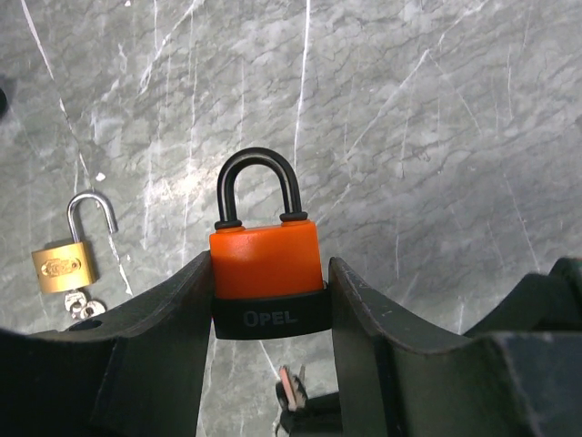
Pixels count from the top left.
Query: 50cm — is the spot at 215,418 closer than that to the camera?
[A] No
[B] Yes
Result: [B] Yes
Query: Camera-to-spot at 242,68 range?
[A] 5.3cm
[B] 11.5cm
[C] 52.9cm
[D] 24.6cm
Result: [D] 24.6cm
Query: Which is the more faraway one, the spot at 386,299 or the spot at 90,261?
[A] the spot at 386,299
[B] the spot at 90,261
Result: [B] the spot at 90,261
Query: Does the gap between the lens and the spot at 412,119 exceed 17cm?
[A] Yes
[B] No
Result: [A] Yes
